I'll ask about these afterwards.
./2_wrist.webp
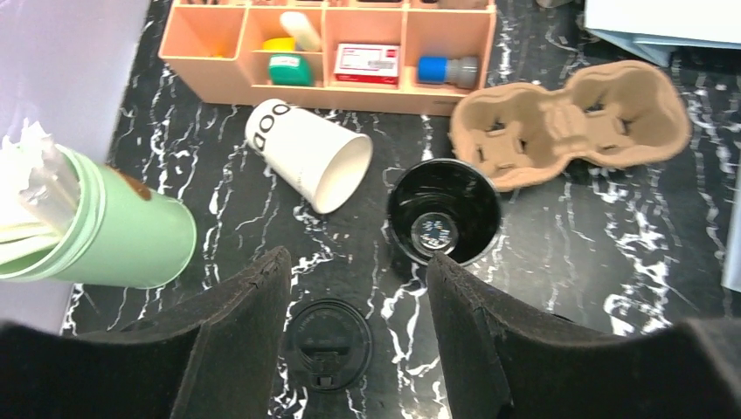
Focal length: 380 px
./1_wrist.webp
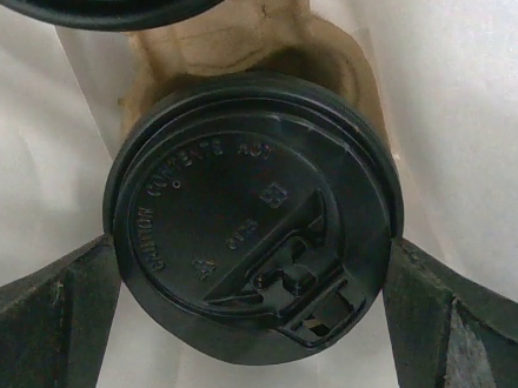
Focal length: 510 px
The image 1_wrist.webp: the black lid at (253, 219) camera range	140 millimeters
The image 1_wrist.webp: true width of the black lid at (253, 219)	82 millimeters
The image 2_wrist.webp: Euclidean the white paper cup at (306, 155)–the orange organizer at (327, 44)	132 millimeters
